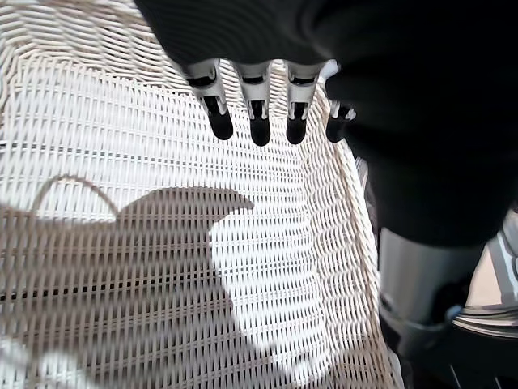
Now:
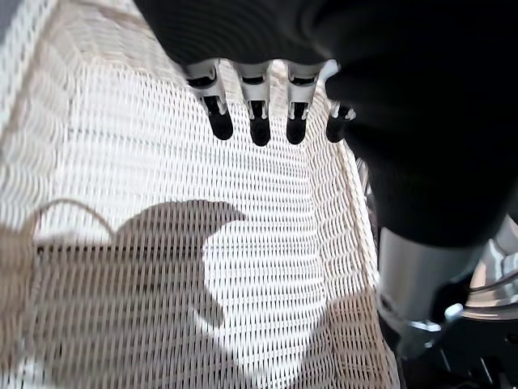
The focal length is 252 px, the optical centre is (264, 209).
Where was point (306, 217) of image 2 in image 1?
[300, 229]
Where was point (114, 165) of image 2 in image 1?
[62, 185]
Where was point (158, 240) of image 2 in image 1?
[121, 275]
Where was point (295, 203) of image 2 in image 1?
[287, 213]
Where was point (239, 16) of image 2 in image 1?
on the gripper
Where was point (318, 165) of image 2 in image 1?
[313, 169]
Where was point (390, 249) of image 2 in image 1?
on the gripper
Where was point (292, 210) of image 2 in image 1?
[285, 222]
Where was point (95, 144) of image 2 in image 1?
[37, 160]
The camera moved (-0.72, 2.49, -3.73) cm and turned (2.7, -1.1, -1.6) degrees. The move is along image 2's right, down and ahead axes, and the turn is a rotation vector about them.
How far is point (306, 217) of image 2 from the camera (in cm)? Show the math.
In image 1: (300, 229)
Lens distortion: small
Without the rotation = (300, 229) rotated by (-2.7, 1.1, 1.6) degrees = (304, 242)
Parallax in y = 242 − 217 = 25 px
Pixels from centre = 242 − 209 = 33 px
Depth = (focal length × move down − pixels from centre × move ahead) / parallax = (252 × 2.49 − 33 × (-3.73)) / 25 = (627.48 − (-123.09)) / 25 = 750.57 / 25 = 30.0 cm
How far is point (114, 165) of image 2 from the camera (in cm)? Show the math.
In image 1: (62, 185)
Lens distortion: small
Without the rotation = (62, 185) rotated by (-2.7, 1.1, 1.6) degrees = (71, 192)
Parallax in x = 71 − 114 = -43 px
Pixels from centre = 71 − 264 = -193 px
Depth = (focal length × move right − pixels from centre × move ahead) / parallax = (252 × (-0.72) − (-193) × (-3.73)) / (-43) = (-181.44 − 719.89) / (-43) = -901.33 / (-43) = 21.0 cm
